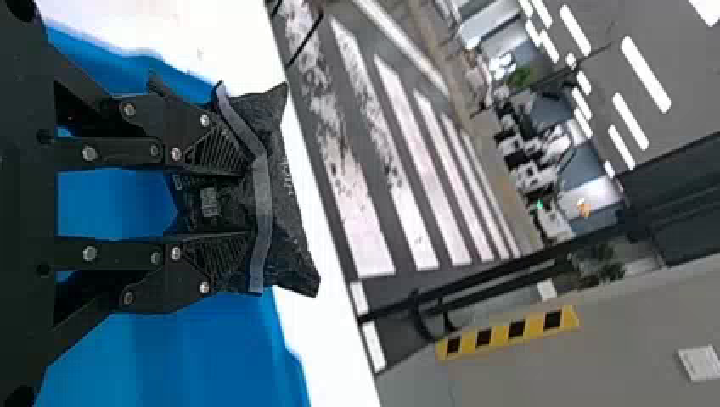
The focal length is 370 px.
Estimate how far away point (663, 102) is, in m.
4.745
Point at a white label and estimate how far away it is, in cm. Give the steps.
Position in the image: (698, 358)
Edges: (697, 349), (702, 381)
Apparent span = √((702 − 697)² + (381 − 349)²) = 32 px
Physical span ≈ 12.8 cm
Depth = focal length × physical span ÷ apparent span = 370 × 12.8 ÷ 32 = 148.0 cm
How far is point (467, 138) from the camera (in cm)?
617.2
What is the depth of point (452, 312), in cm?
252.0
